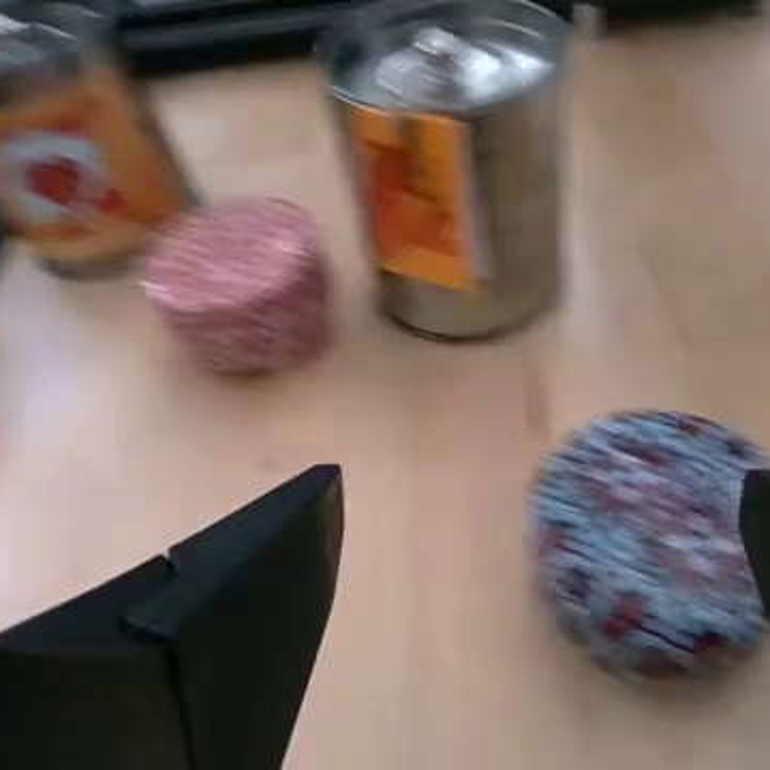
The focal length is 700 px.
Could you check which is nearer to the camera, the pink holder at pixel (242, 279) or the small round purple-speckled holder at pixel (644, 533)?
the small round purple-speckled holder
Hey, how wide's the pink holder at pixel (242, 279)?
~5.8 cm
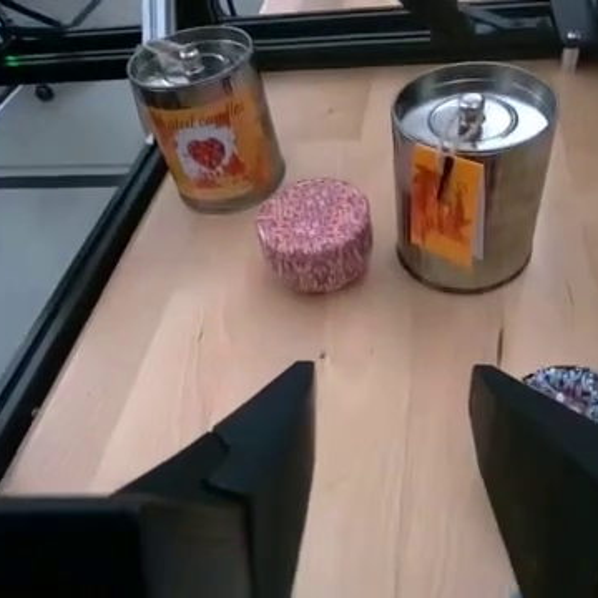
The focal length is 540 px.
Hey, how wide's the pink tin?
~5.8 cm
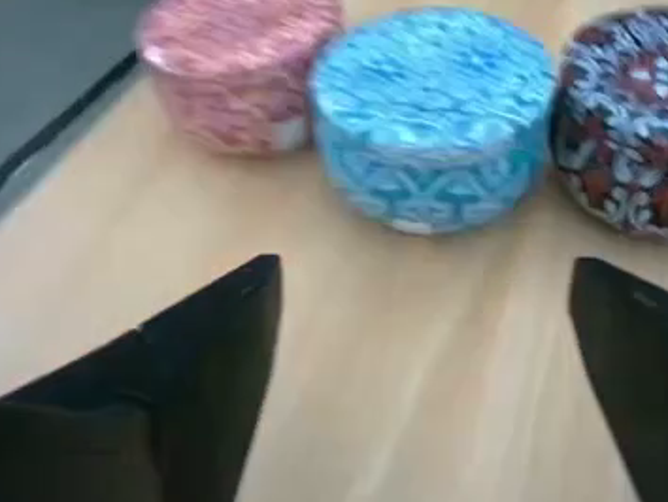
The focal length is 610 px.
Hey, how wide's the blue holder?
~5.8 cm
